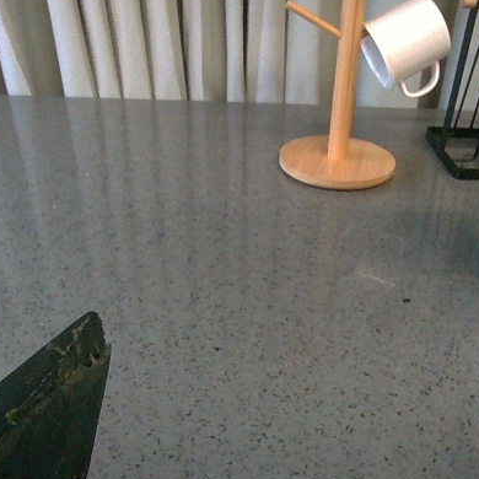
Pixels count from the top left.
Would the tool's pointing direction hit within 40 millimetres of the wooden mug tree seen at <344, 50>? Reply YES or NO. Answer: NO
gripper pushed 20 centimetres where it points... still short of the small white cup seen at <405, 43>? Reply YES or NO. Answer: YES
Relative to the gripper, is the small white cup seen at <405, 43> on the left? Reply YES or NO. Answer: NO
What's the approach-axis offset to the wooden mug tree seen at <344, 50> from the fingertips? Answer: 410 millimetres
